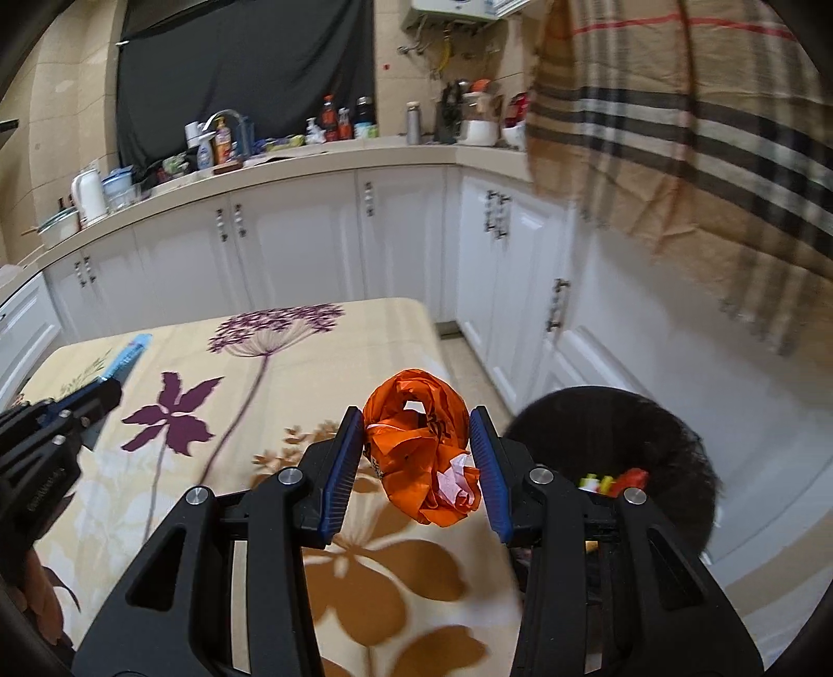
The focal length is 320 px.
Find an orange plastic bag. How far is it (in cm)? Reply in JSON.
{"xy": [417, 452], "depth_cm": 10.1}
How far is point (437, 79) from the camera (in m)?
1.196
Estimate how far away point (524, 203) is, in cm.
67.8
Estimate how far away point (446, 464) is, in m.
0.100
